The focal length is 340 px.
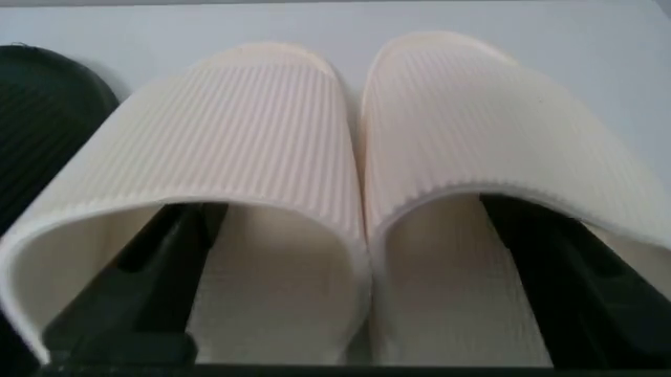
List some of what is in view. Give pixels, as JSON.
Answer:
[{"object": "cream ribbed slide slippers", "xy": [346, 157]}]

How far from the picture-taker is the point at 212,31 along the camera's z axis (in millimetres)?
207

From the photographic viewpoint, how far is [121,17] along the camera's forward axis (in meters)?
0.208

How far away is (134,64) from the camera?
0.197 meters

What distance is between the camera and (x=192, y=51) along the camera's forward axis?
0.201 metres
